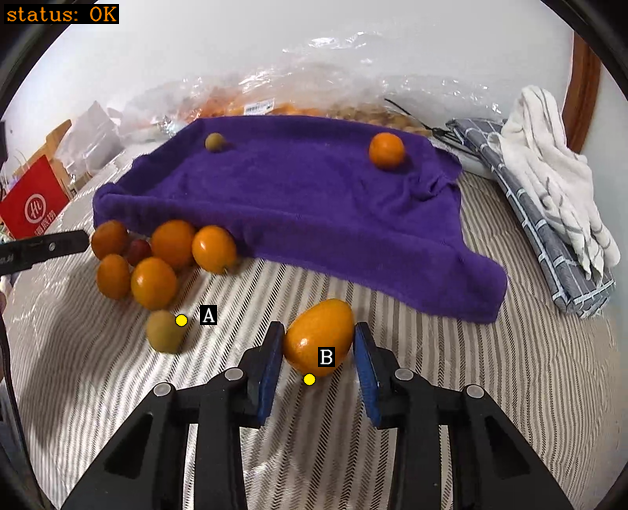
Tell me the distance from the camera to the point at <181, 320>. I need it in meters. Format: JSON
{"answer_m": 0.14}
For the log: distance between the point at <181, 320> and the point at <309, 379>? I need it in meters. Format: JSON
{"answer_m": 0.09}
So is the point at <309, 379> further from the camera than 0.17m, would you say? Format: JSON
{"answer": false}
